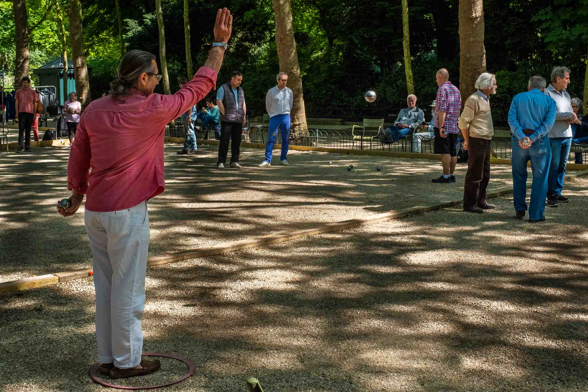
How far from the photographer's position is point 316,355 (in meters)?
4.71

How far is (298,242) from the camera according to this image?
824 centimetres

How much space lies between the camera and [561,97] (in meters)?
10.4

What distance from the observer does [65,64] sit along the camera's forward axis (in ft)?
139

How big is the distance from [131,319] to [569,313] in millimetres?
3413

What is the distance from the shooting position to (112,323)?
4.25 metres

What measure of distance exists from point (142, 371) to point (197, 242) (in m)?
3.91

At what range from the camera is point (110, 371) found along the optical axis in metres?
4.32

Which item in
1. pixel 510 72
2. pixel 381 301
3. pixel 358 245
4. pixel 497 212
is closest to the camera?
pixel 381 301

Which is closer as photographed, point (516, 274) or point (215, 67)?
point (215, 67)

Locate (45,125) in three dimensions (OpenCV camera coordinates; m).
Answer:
(-11.69, -3.34, 34.06)

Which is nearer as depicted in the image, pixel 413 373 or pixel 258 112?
pixel 413 373

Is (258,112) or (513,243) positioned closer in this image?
(513,243)

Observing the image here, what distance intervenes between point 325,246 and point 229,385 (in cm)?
391

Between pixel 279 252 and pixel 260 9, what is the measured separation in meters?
37.4

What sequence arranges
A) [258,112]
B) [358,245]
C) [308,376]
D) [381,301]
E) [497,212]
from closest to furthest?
[308,376], [381,301], [358,245], [497,212], [258,112]

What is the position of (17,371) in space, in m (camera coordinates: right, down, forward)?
(-1.68, 1.07, 4.40)

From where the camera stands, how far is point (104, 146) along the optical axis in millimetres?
4094

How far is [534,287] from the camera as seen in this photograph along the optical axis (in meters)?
6.40

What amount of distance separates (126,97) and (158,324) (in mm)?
1951

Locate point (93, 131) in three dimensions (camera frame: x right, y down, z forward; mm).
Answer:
(-1138, -364, 4094)

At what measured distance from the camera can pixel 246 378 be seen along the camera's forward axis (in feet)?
14.1

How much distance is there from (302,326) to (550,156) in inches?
222
